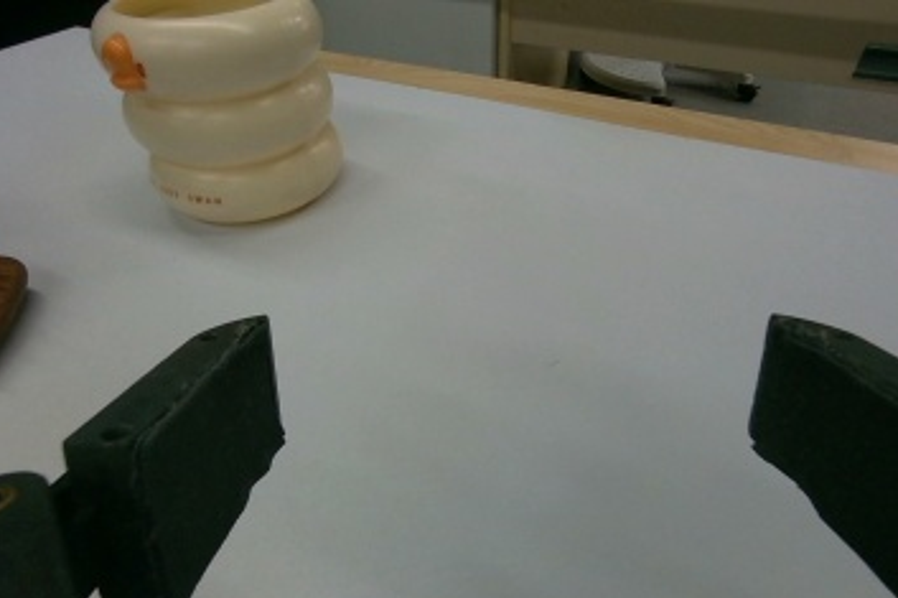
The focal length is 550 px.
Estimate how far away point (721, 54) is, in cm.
124.3
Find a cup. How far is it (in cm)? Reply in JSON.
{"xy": [227, 108], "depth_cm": 24.8}
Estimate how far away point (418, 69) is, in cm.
50.4
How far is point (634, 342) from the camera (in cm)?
22.2
